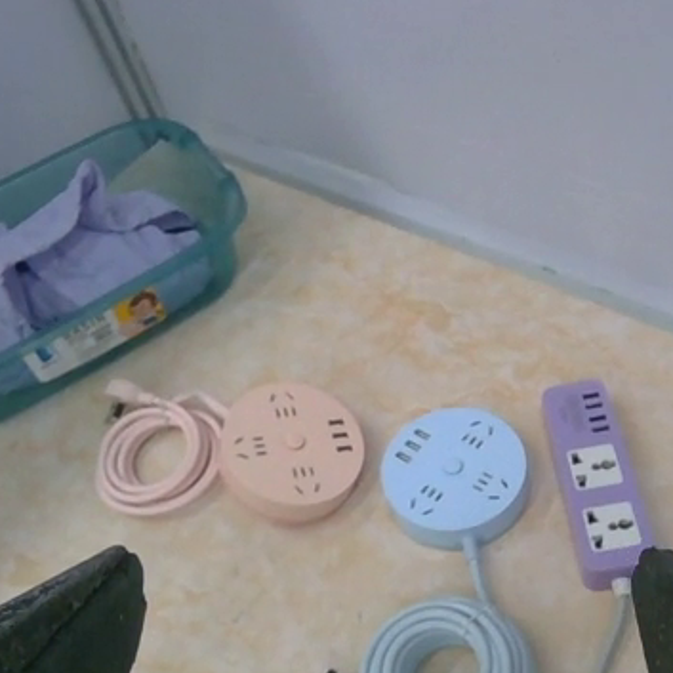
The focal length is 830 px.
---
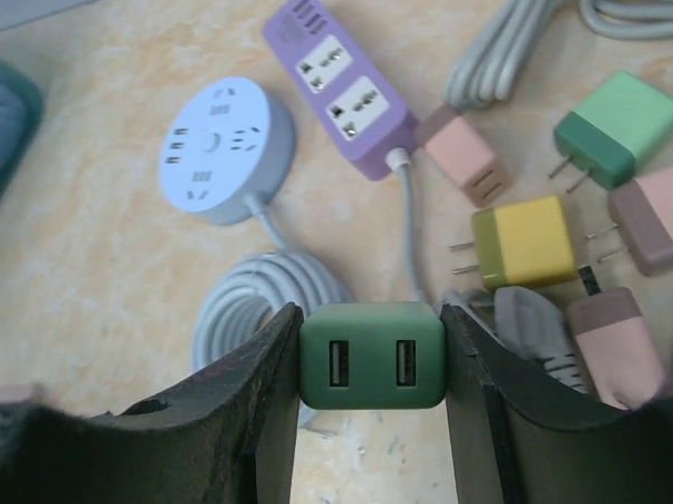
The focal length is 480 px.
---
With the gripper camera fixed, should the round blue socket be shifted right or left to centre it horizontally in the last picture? right
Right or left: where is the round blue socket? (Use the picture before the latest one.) right
